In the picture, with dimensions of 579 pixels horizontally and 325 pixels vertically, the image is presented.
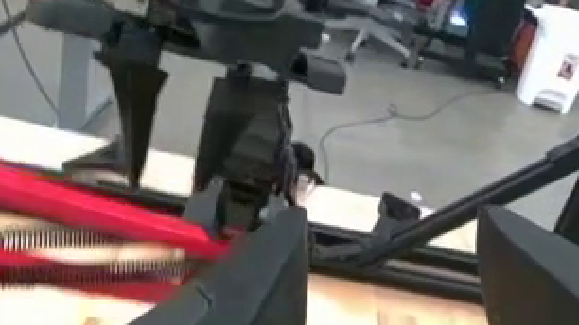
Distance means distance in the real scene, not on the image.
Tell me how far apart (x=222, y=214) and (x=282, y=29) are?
369mm

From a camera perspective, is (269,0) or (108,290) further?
(269,0)

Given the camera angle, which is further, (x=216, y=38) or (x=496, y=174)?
(x=496, y=174)

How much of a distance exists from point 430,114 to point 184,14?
3.19 m

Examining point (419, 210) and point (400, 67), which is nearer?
point (419, 210)

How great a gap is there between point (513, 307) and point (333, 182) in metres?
2.47

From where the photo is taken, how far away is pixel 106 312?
0.59 meters

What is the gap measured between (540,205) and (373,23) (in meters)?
1.72

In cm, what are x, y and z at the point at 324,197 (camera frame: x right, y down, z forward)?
(4.9, 4.6, 83.0)

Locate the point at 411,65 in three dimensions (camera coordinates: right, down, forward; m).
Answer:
(0.822, -0.654, 4.024)

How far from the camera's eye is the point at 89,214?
25.0 centimetres

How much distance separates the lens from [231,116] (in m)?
0.39

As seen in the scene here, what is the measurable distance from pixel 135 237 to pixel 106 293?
29 millimetres

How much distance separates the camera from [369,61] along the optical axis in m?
3.94

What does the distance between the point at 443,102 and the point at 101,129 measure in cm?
199.7

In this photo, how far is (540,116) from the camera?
12.310 ft

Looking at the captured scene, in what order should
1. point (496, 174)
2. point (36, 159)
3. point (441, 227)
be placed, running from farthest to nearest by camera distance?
point (496, 174), point (36, 159), point (441, 227)

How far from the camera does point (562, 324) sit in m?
0.07

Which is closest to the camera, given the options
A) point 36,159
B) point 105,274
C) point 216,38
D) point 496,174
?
point 105,274

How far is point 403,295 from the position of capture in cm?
69.6

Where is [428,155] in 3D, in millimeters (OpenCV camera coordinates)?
(681, -33, 2939)

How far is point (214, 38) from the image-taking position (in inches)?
13.10

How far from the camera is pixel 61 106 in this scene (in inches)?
92.24
